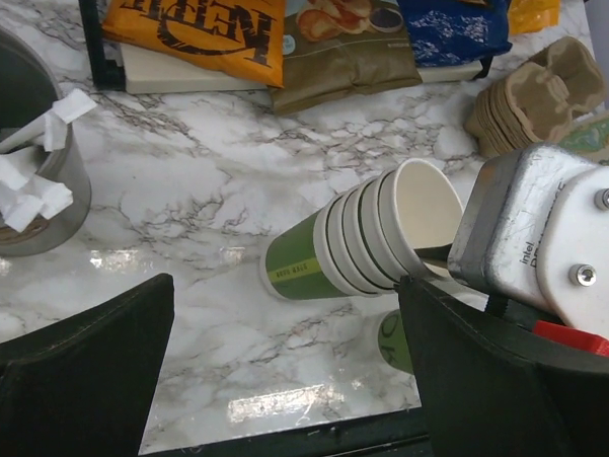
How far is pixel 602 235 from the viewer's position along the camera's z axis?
0.311 ft

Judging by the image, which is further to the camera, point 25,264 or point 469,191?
point 469,191

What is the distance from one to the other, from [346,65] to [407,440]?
0.414m

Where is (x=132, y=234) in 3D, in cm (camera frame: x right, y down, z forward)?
(-15.6, 0.6, 35.8)

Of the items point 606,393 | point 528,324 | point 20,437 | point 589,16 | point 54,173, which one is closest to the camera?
point 606,393

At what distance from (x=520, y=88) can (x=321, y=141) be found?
27.3 cm

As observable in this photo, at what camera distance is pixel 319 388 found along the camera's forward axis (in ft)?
1.312

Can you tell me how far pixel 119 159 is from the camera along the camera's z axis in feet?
1.201

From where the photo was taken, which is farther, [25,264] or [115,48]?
[115,48]

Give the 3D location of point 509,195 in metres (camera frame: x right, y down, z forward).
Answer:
(0.051, -0.008, 0.098)

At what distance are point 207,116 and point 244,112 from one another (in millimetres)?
41

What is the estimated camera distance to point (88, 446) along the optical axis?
0.292 ft

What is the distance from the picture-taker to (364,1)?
17.22 inches

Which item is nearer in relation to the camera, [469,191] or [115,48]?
[115,48]

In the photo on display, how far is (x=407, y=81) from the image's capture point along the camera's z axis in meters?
0.466

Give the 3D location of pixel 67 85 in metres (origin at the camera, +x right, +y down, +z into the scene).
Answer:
(-0.217, -0.131, 0.361)

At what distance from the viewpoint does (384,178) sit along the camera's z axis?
0.269 m

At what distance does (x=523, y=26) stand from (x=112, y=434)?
2.429ft

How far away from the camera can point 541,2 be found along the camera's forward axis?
0.600m

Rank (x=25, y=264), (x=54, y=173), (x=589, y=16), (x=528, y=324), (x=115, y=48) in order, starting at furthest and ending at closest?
(x=589, y=16), (x=115, y=48), (x=25, y=264), (x=54, y=173), (x=528, y=324)

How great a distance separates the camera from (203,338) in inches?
14.34

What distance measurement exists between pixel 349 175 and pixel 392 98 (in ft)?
0.442

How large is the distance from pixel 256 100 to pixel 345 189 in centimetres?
14.0
